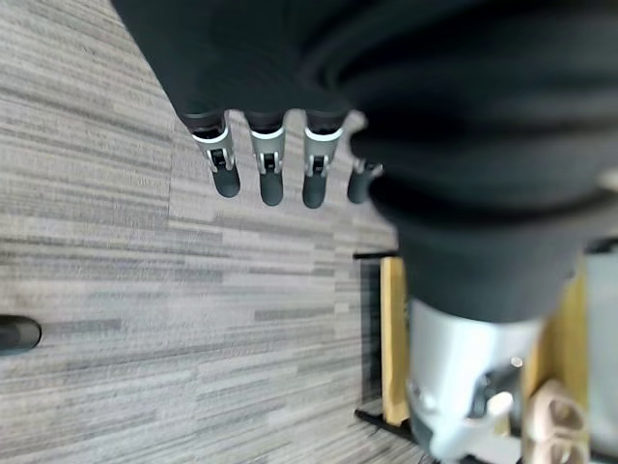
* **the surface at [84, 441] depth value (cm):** 52.7
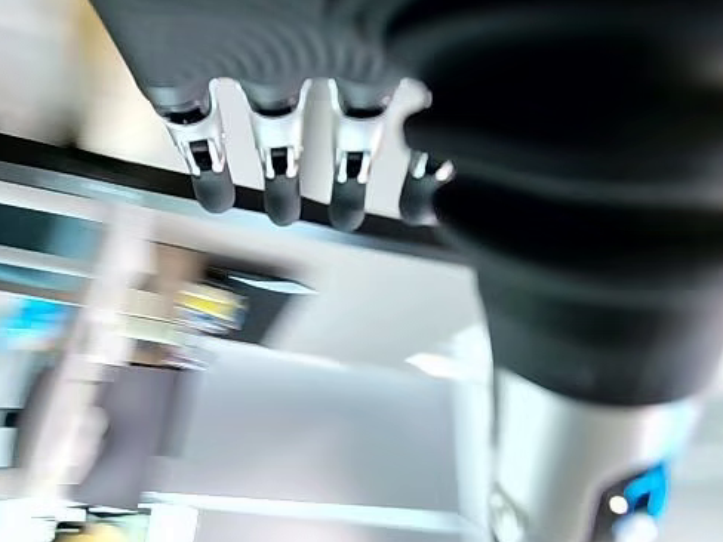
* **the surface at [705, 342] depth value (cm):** 6.2
